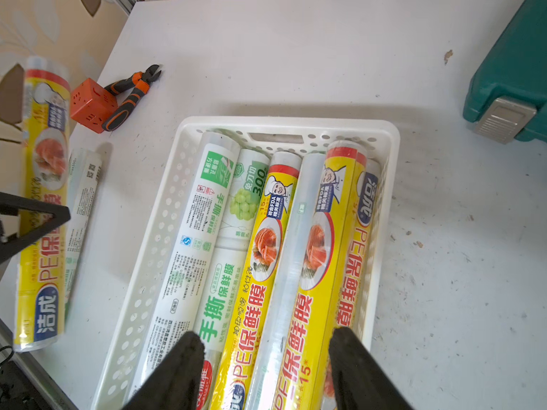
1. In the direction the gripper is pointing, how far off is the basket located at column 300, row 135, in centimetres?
20.7cm.
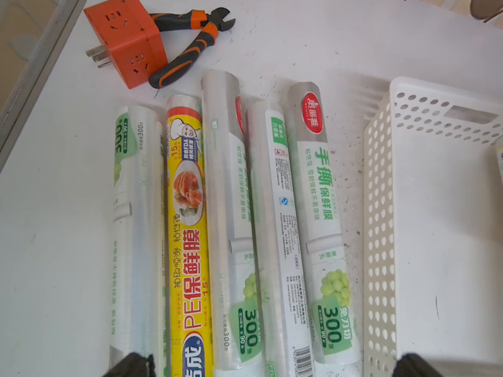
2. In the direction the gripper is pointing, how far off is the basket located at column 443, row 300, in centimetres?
18.7cm.
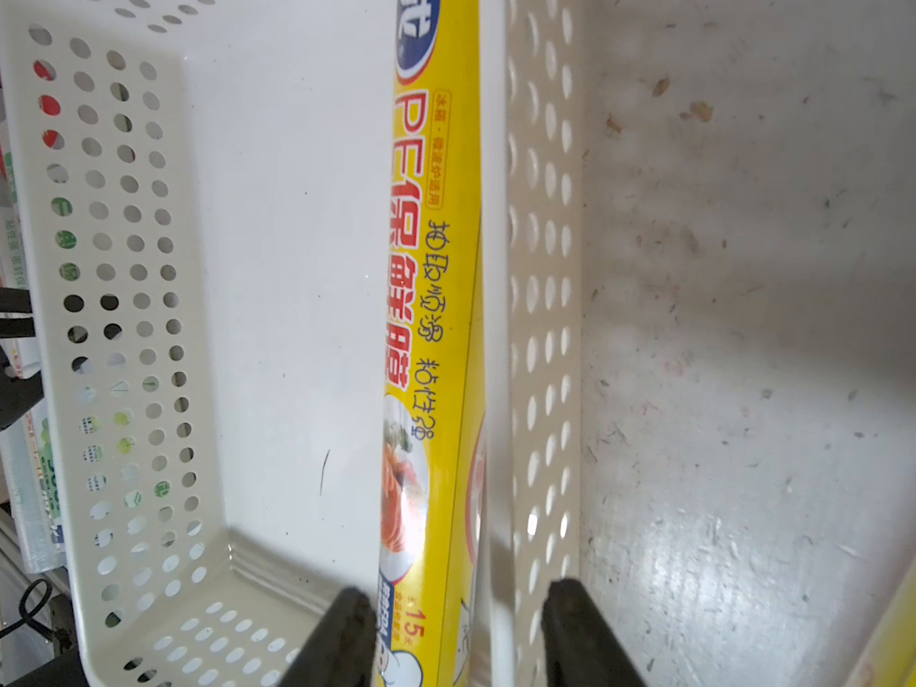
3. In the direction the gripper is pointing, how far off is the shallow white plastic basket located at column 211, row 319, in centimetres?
18.9cm.
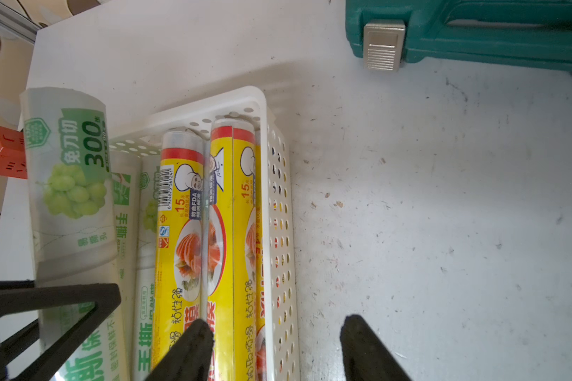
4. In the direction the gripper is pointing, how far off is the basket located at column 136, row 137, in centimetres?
18.5cm.
